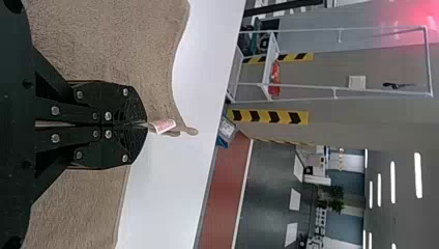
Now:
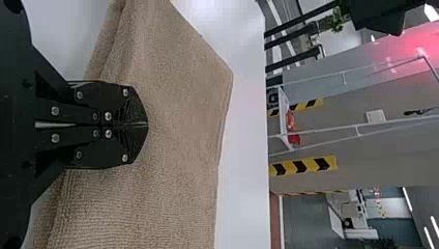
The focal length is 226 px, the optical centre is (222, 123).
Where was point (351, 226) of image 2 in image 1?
[311, 173]
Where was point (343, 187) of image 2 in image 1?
[309, 141]
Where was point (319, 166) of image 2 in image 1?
[291, 120]
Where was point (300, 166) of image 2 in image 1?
[274, 117]
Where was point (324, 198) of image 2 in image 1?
[293, 147]
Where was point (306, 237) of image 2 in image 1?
[268, 177]
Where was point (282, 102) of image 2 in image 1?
[271, 49]
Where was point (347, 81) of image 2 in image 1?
[342, 40]
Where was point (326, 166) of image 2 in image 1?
[298, 121]
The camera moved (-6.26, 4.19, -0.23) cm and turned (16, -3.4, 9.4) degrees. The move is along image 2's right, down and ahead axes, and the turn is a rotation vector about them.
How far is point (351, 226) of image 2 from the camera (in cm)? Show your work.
Same point in image 1: (311, 173)
Lens distortion: small
Without the rotation = (311, 173) rotated by (-16, 3.4, -9.4) degrees = (351, 228)
Parallax in y = 228 - 226 = 2 px, too small to triangulate
Estimated depth: about 750.6 cm
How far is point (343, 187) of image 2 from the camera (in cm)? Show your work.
Same point in image 1: (309, 141)
Lens distortion: small
Without the rotation = (309, 141) rotated by (-16, 3.4, -9.4) degrees = (338, 191)
Parallax in x = 338 - 343 = -5 px, too small to triangulate
Estimated depth: about 229.4 cm
